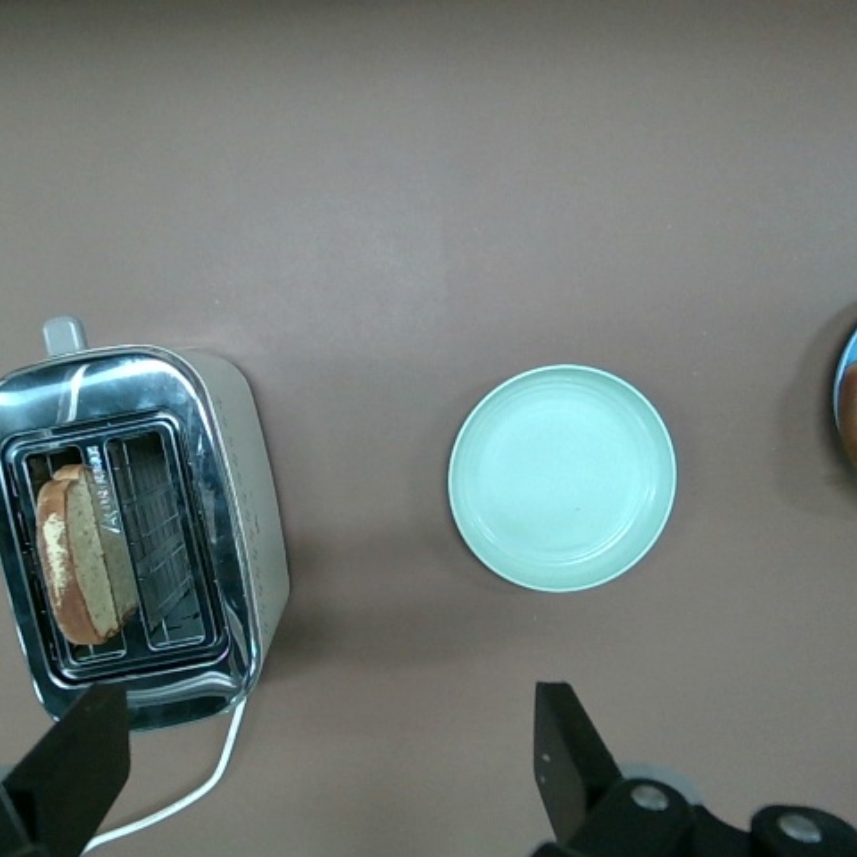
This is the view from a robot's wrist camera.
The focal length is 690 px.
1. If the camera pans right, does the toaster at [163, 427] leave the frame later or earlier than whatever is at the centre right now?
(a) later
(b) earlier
(b)
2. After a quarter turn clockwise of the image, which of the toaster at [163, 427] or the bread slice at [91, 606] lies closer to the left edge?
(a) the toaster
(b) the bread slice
(b)
